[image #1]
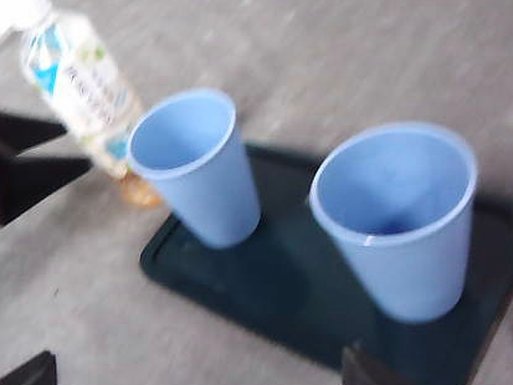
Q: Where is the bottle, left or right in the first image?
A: Left
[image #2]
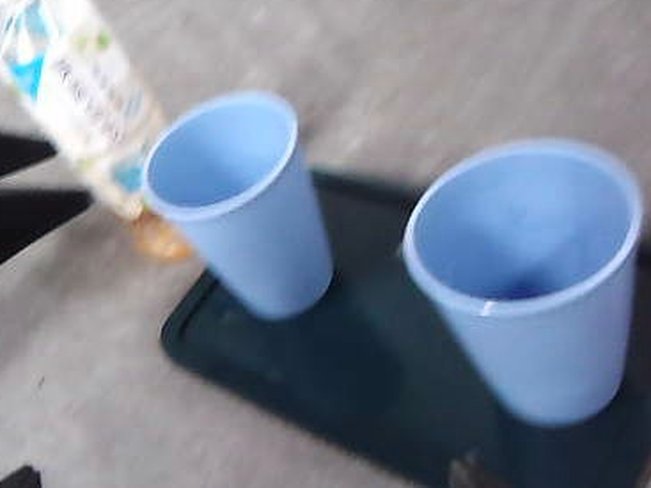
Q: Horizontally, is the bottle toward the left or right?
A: Left
